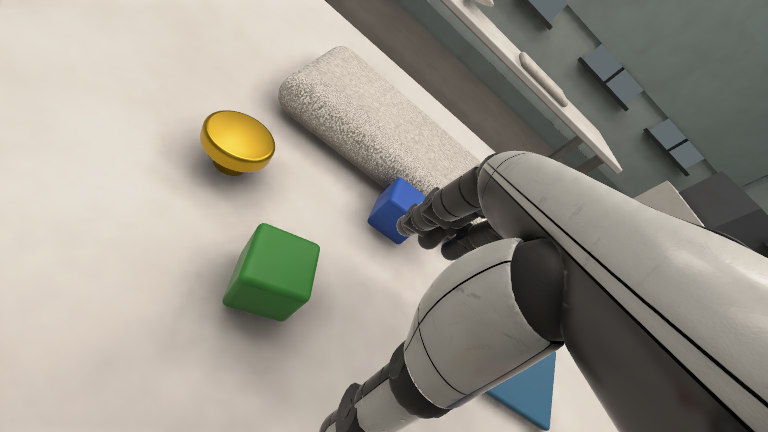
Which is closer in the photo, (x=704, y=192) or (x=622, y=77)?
(x=704, y=192)

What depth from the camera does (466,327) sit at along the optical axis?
0.102 meters

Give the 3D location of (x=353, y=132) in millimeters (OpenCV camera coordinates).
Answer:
(-36, -98, 373)

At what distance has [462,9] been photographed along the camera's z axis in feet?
6.447

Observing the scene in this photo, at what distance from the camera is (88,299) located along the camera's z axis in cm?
19.0

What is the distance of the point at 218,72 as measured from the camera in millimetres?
357

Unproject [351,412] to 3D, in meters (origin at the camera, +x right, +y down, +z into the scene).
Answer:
(-0.016, 0.094, 0.152)

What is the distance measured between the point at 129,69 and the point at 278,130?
13.9 centimetres

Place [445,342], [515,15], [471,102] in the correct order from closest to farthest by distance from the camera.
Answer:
[445,342], [471,102], [515,15]

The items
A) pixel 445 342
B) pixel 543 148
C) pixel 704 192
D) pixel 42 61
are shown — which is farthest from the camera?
pixel 543 148

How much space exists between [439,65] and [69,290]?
427.4cm

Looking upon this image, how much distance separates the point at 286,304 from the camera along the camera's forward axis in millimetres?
222

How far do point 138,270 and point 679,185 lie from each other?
687.0cm

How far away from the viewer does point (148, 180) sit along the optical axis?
0.248 meters

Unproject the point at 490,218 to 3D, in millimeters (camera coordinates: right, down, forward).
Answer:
(47, 1, 141)

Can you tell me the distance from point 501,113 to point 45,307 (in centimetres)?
485.3

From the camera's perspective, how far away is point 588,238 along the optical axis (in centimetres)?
8.6

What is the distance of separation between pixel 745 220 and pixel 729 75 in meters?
3.368

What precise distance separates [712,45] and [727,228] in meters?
3.292

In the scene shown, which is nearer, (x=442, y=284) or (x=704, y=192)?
(x=442, y=284)

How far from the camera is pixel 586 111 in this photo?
15.447ft

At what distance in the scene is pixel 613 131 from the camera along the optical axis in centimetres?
478.8

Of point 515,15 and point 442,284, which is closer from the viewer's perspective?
point 442,284
